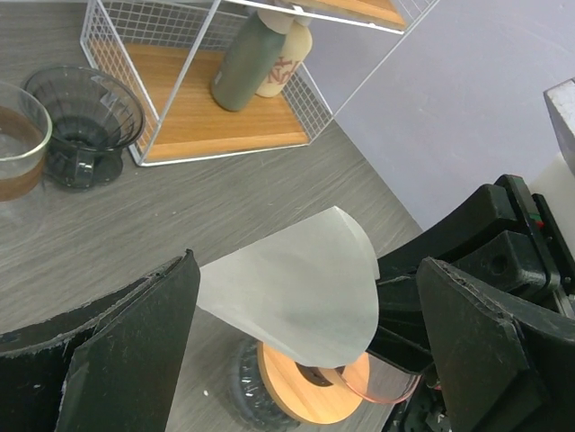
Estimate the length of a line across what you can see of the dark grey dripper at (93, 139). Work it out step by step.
Actual size ≈ 12.0 cm
Opposite edges: (75, 67), (105, 183)
Size in pixels = √((105 − 75)² + (183 − 67)²) = 120 px
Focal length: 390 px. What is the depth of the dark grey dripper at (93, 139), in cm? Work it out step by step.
Depth = focal length × actual size / size in pixels = 390 × 12.0 / 120 = 39.0 cm
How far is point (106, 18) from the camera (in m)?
0.44
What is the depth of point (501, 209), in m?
0.16
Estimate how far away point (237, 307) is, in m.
0.19
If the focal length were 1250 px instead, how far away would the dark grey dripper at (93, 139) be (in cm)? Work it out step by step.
Depth = focal length × actual size / size in pixels = 1250 × 12.0 / 120 = 125.0 cm
